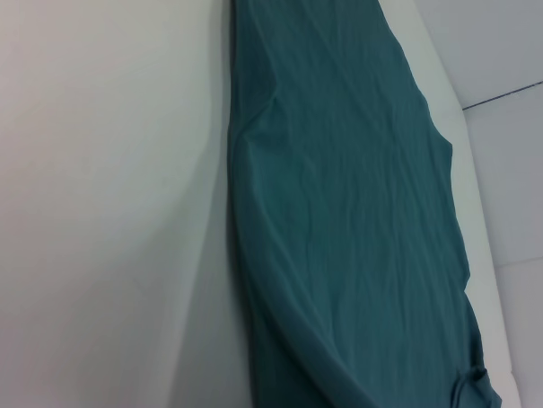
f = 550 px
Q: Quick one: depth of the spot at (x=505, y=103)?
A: About 45.1 inches
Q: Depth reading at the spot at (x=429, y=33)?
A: About 40.7 inches
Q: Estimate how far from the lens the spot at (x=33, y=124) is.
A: About 7.0 inches
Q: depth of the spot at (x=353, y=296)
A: About 14.5 inches
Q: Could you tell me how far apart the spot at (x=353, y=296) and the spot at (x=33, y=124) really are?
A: About 9.7 inches
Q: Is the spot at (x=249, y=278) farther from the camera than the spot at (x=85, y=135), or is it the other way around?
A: The spot at (x=249, y=278)
